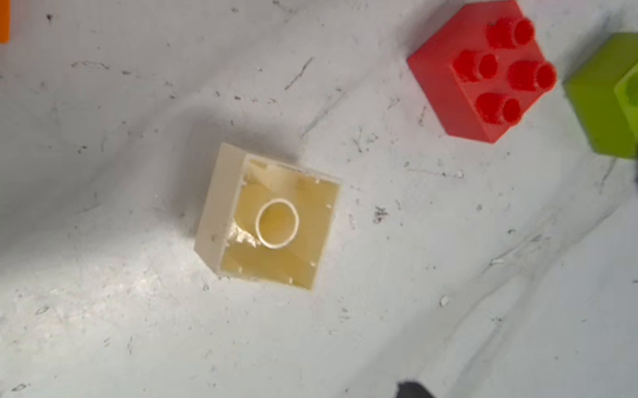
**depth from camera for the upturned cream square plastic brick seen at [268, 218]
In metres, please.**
Roughly 0.154 m from the viewpoint.

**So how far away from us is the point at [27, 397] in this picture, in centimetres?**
The point at [27, 397] sits about 15.2 cm away.

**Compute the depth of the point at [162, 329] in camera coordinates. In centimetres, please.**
17.0 cm from the camera.

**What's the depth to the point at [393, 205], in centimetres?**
It's about 20.5 cm away.

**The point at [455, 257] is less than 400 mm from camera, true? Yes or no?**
yes

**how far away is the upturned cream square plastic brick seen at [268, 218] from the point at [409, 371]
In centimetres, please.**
It's about 9.5 cm.

